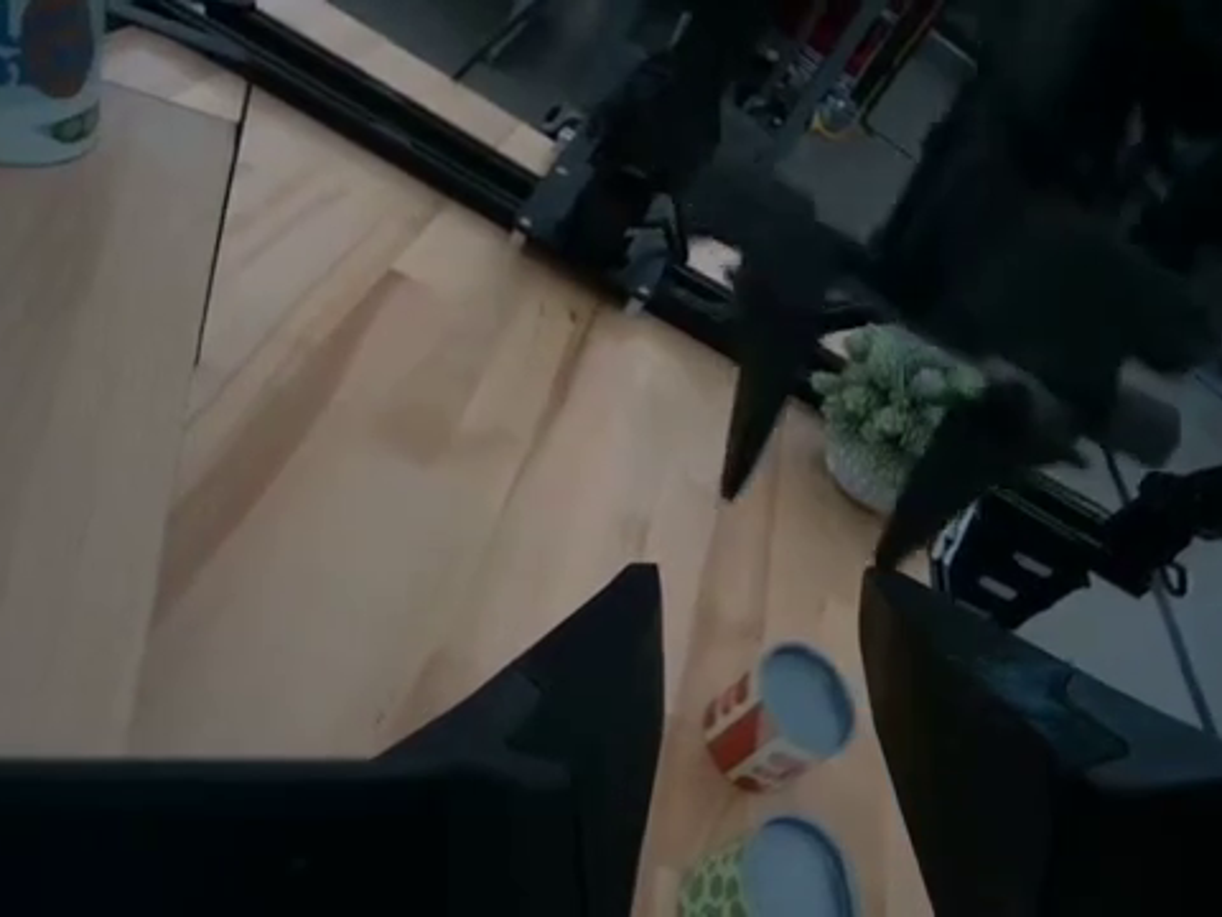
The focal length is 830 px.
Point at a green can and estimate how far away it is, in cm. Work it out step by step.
Position in the image: (780, 874)
Edges: (693, 866), (849, 866)
Apparent size = 849 - 693 = 156 px
Real size ≈ 7.4 cm
Depth = focal length · real size / apparent size = 830 · 7.4 / 156 = 39.4 cm
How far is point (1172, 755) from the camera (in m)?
0.060
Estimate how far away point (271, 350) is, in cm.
47.6
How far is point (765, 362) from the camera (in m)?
0.279
